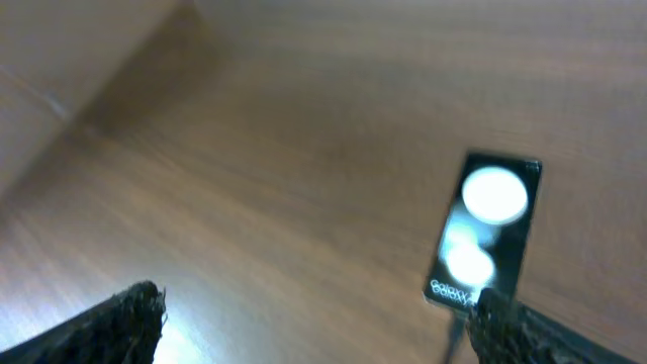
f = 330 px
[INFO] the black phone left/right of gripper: right
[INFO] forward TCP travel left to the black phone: 18 centimeters
